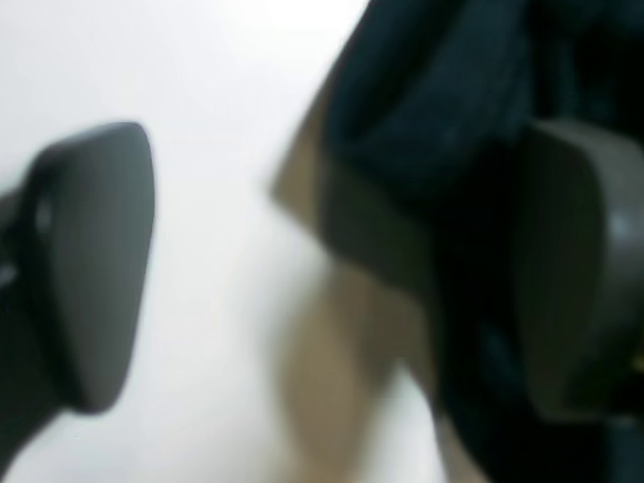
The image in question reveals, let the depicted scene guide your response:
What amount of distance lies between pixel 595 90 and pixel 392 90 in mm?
40

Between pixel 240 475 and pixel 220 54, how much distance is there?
82mm

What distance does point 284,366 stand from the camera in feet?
0.460

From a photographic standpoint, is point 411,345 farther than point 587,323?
Yes

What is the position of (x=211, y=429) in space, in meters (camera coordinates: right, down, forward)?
(-0.021, 0.036, 0.138)

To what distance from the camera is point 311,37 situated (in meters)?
0.132

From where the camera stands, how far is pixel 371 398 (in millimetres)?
146

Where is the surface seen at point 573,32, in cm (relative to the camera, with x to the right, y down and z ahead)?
(4.6, -3.8, 12.6)

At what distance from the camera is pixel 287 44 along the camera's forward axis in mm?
132

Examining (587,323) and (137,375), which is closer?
(587,323)

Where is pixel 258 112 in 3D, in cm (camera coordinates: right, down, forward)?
(-1.2, -2.5, 13.2)

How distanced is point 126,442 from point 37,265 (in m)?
0.065

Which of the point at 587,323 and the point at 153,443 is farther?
the point at 153,443

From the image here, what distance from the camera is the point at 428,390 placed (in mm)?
149

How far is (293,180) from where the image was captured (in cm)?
13.5

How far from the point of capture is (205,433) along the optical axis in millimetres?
138

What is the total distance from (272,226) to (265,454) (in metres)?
0.046

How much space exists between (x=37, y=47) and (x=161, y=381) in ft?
0.212

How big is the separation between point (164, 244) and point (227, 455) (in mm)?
44

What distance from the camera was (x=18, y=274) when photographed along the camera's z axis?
0.080 m

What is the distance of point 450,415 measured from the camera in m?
0.148
